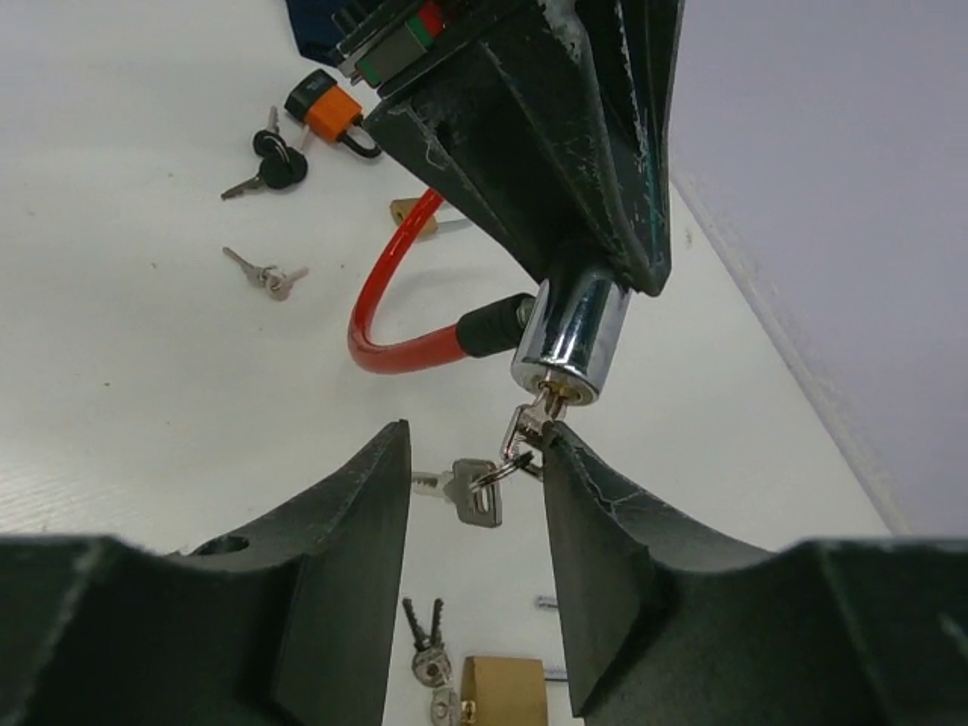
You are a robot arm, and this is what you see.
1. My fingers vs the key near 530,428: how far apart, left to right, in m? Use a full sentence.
Seen from the wrist camera, the key near 530,428 is offset from the fingertips by 0.013 m right.
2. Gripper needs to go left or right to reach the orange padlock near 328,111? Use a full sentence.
Compared with the jaws, the orange padlock near 328,111 is off to the left.
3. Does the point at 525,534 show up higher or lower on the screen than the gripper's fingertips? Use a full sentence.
In the image, the point at 525,534 appears lower than the gripper's fingertips.
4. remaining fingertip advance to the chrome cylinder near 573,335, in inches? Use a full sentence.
Looking down the gripper's axis, the fingertips are behind the chrome cylinder near 573,335 by 0.7 in.
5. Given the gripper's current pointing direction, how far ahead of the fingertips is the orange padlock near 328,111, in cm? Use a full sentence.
Depth-wise, along the approach, the orange padlock near 328,111 lies in front of the fingers by 33.1 cm.
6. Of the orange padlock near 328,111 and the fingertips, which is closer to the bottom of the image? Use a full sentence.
The fingertips are closer to the bottom edge than the orange padlock near 328,111.
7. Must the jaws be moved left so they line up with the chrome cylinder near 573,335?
No.
